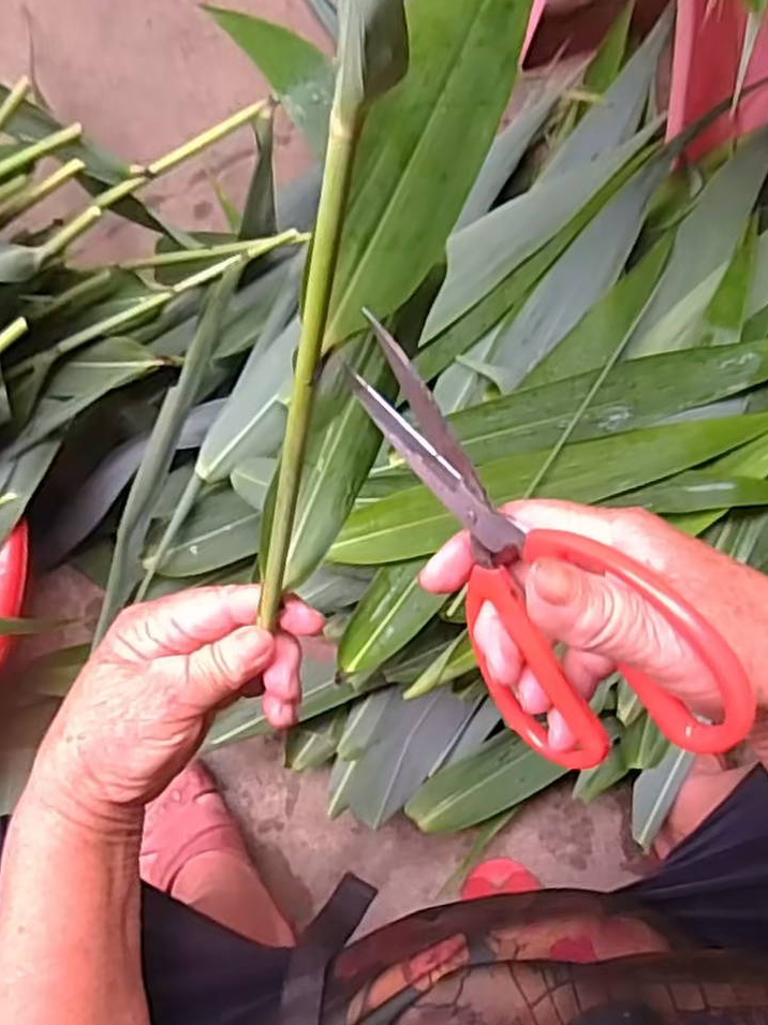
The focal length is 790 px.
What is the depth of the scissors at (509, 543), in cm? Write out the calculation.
Opposite edges: (350, 373), (748, 736)
Real size parallel to the image plane ≈ 19.6 cm
Apparent size = √((748 − 350)² + (736 − 373)²) = 539 px
Depth = focal length × real size / apparent size = 790 × 19.6 / 539 = 28.7 cm
